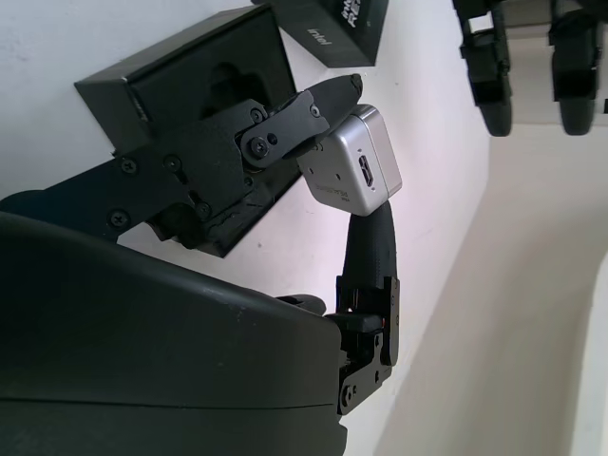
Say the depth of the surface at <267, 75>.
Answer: About 7.1 inches.
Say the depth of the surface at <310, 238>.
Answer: About 12.3 inches.
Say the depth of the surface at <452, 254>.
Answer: About 28.1 inches.
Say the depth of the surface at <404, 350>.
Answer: About 23.3 inches.
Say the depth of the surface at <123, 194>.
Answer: About 2.8 inches.
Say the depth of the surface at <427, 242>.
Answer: About 22.8 inches.
